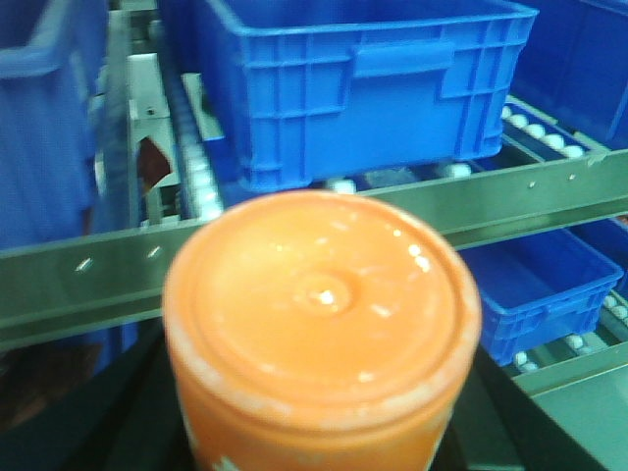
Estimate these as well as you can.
distance between the orange capped container located at (323,313) and the blue bin located at (363,88) = 455 millimeters
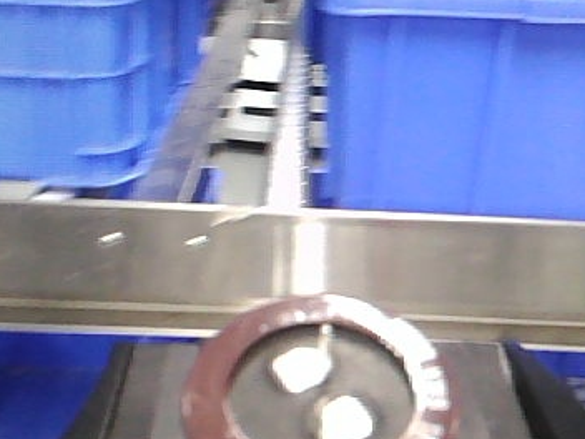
distance between the surface at (215,286) and the surface at (190,233) = 44 millimeters
